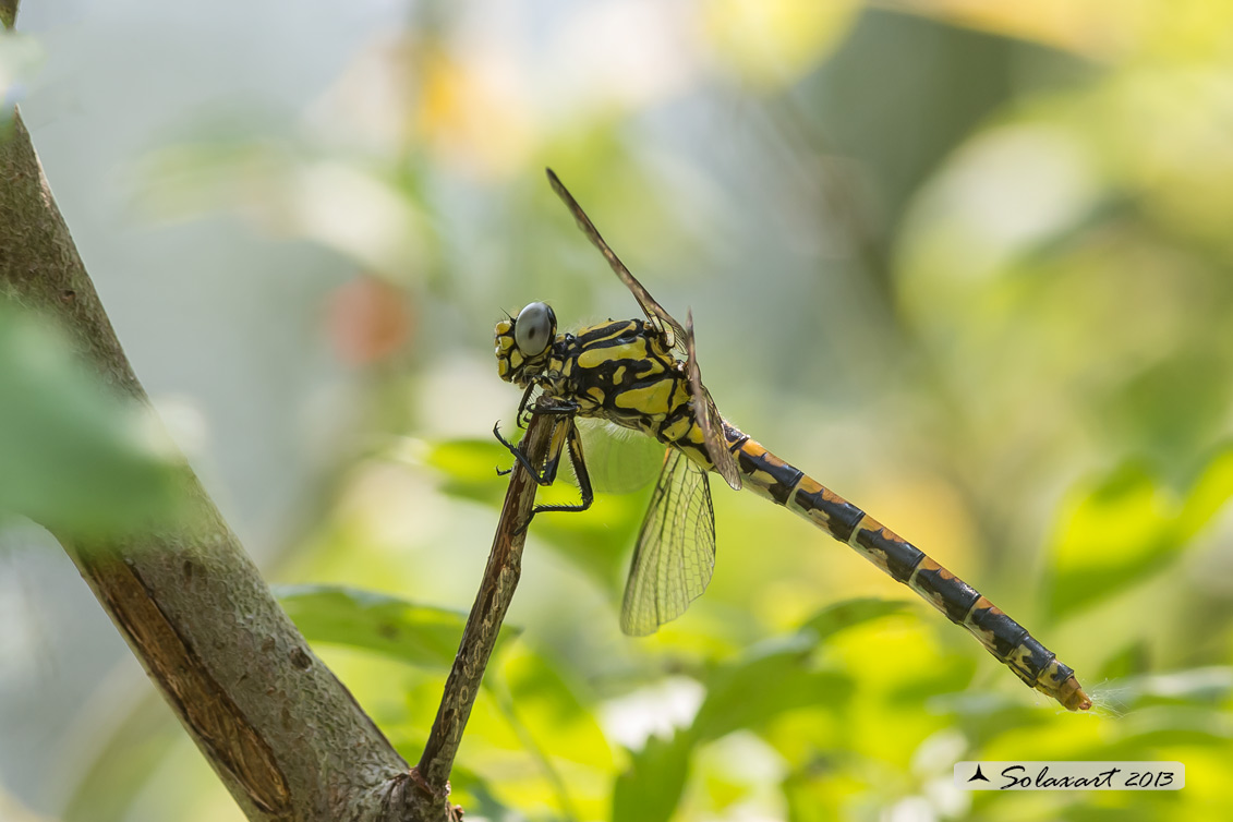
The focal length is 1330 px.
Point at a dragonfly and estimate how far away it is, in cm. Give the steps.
Location: (696, 450)
Edge pixels: (498, 327), (1090, 706)
Size in the image = √((1090 − 498)² + (706 − 327)²) = 703 px
Real size ≈ 4.8 cm
Depth = focal length × real size / size in the image = 1330 × 4.8 / 703 = 9.1 cm
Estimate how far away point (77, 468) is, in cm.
4.4
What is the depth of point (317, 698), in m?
0.062
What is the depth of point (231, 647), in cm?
6.1
